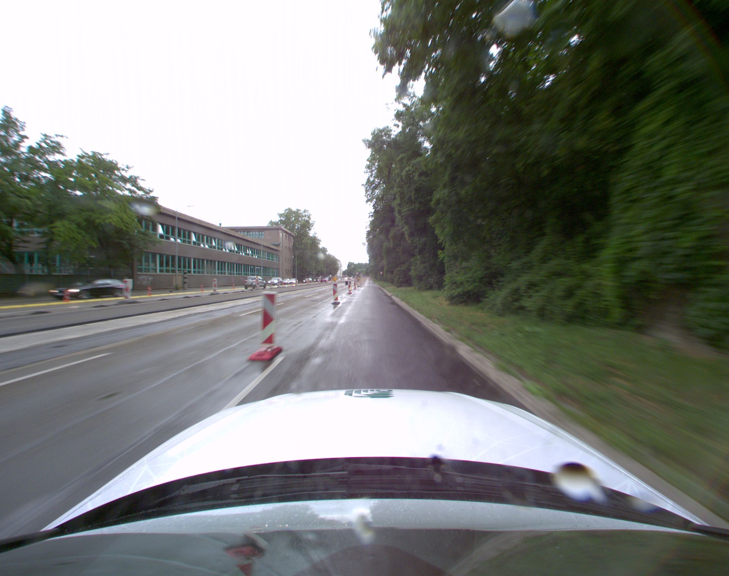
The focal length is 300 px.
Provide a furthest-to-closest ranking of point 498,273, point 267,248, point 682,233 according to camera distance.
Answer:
point 267,248
point 498,273
point 682,233

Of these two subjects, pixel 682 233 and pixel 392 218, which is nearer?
pixel 682 233

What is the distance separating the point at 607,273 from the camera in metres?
6.23

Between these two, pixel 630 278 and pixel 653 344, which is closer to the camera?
pixel 653 344

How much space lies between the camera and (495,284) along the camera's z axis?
13.0 m

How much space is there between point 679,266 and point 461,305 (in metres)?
7.98

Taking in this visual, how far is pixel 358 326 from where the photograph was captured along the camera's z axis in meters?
9.43

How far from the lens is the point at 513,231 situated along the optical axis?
1192 centimetres

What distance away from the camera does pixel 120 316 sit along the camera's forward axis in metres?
11.3

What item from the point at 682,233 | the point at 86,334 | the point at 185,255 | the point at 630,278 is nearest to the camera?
the point at 682,233

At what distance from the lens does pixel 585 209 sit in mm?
10337

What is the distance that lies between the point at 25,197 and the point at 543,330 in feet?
106

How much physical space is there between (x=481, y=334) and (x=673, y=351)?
3035 millimetres

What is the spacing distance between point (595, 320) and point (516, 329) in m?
2.07

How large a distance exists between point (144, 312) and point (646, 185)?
53.9 feet

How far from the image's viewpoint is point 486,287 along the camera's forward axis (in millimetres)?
13110

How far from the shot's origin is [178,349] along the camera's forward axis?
6.40 m

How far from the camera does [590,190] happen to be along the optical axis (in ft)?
33.3

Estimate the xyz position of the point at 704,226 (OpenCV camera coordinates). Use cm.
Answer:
(551, -100, 477)

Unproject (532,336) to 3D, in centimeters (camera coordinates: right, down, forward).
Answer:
(347, 99, 618)

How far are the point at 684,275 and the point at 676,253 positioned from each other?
392 mm

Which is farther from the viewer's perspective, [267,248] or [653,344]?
[267,248]

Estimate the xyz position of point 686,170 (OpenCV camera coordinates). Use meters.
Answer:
(5.54, -2.00, 5.03)
